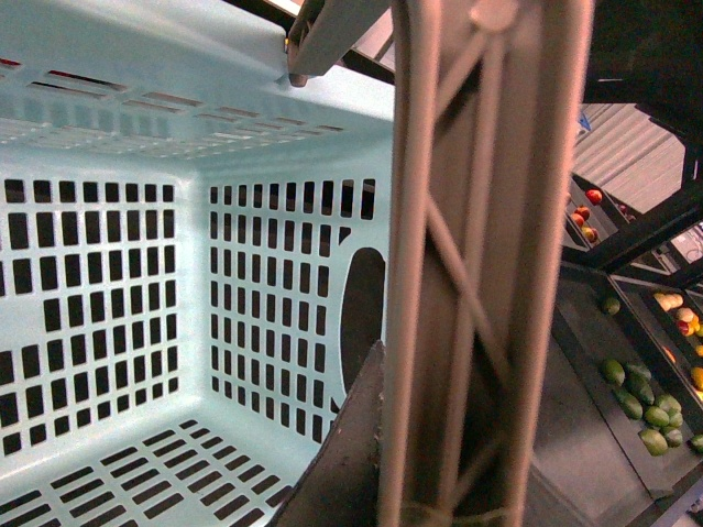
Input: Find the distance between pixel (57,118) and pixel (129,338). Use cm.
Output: Roughly 18.6 centimeters in a straight line.
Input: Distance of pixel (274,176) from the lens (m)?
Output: The camera is 0.304 meters from pixel (274,176).
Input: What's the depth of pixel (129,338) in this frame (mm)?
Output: That's 324 millimeters.
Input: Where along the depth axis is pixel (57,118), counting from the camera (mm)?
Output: The depth is 185 millimeters.
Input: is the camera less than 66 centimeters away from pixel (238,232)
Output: yep
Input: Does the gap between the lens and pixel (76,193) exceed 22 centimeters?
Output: yep
